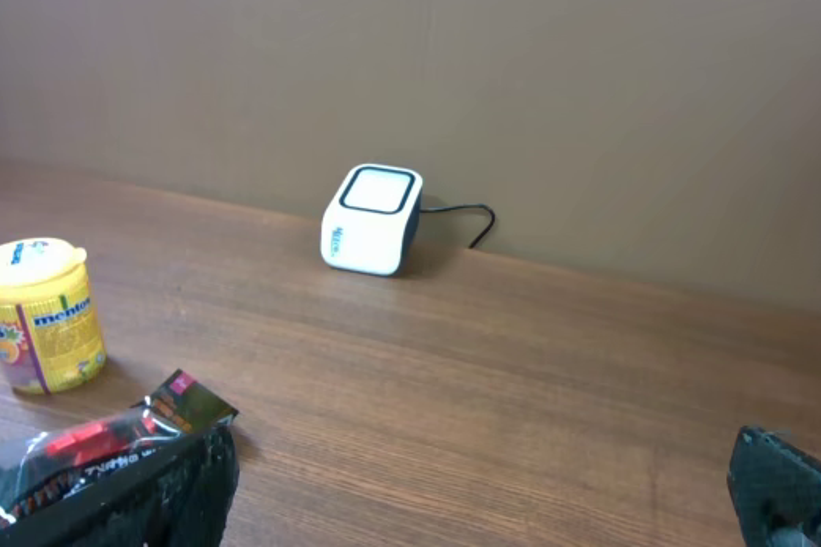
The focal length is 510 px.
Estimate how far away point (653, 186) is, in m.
0.593
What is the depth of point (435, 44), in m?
0.577
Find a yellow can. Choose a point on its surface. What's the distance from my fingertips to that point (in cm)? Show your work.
Where the fingertips would meet: at (482, 449), depth ≈ 9.5 cm
Yellow can: at (44, 333), depth ≈ 32.3 cm
Forward = object depth − fingertip depth = 32.3 − 9.5 = 22.8 cm
Right of the fingertips ≈ -28.0 cm
Down from the fingertips ≈ 1.1 cm
Straight-line distance = √(forward² + right² + down²) = √(22.8² + (-28.0)² + 1.1²) = 36.1 cm
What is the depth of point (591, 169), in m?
0.598
